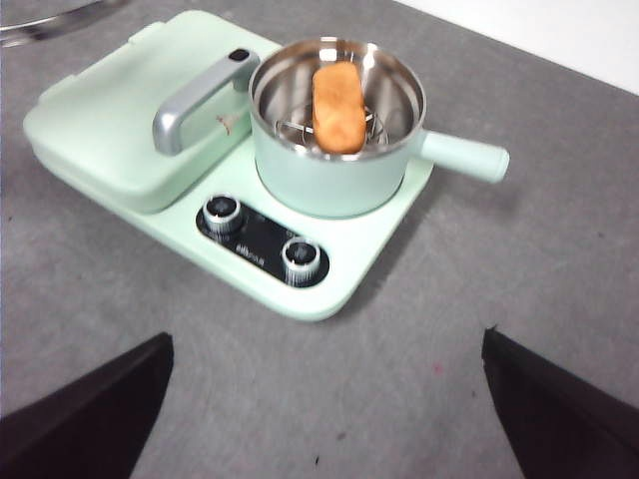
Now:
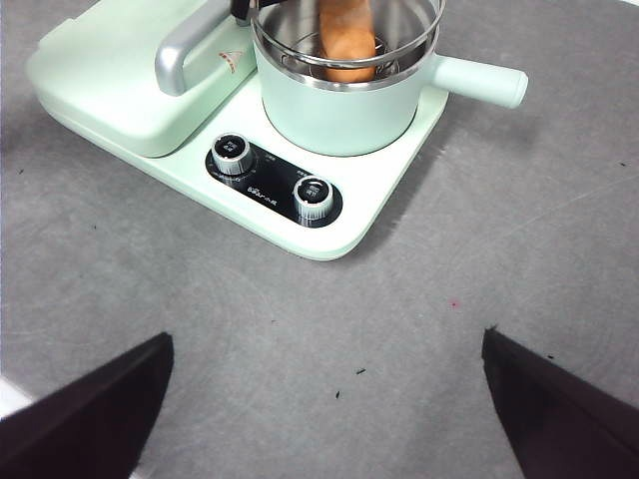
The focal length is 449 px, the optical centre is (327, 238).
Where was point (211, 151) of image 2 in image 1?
[202, 208]
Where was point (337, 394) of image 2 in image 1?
[317, 460]
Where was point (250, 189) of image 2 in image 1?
[238, 247]
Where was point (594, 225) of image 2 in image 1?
[573, 293]
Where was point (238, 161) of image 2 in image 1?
[228, 221]
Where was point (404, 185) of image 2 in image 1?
[390, 246]
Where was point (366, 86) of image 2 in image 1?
[356, 157]
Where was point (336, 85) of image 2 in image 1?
[327, 156]
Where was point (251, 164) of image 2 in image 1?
[240, 223]
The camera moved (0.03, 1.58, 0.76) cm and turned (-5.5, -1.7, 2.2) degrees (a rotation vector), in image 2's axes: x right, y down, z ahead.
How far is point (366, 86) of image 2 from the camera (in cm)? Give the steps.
Same point in image 1: (356, 157)
Lens distortion: small
Without the rotation = (356, 157) rotated by (5.5, 1.7, -2.2) degrees = (366, 110)
Disparity in y = 110 - 86 = 24 px
Pixels from centre = 110 - 238 = -128 px
Depth = (focal length * move down - pixels from centre * move ahead) / disparity = (449 * 1.58 - (-128) * 0.76) / 24 = (709.42 - (-97.28)) / 24 = 806.7 / 24 = 33.6 cm
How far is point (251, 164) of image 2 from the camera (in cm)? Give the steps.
Same point in image 1: (240, 223)
Lens distortion: small
Without the rotation = (240, 223) rotated by (5.5, 1.7, -2.2) degrees = (252, 183)
Disparity in y = 183 - 164 = 19 px
Pixels from centre = 183 - 238 = -55 px
Depth = (focal length * move down - pixels from centre * move ahead) / disparity = (449 * 1.58 - (-55) * 0.76) / 19 = (709.42 - (-41.8)) / 19 = 751.22 / 19 = 39.5 cm
